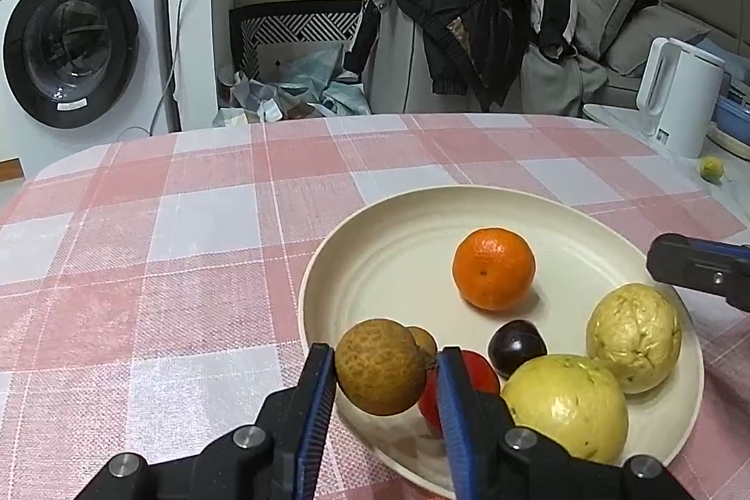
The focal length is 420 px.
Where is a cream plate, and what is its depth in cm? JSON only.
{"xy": [387, 259], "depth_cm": 23.1}
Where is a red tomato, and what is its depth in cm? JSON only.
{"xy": [489, 376], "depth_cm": 14.7}
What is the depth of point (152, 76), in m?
1.010
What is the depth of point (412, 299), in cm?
21.2
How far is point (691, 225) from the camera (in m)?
0.306
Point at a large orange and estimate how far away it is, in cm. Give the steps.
Pixel: (493, 259)
Endpoints: (480, 307), (506, 229)
Span in the image = sqrt((506 - 480)^2 + (307 - 229)^2) = 82 px
Physical span: about 4.0 cm
Distance = focal length * physical span / span in the image = 420 * 4.0 / 82 = 20.5 cm
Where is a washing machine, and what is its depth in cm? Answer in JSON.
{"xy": [90, 68], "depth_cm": 99.8}
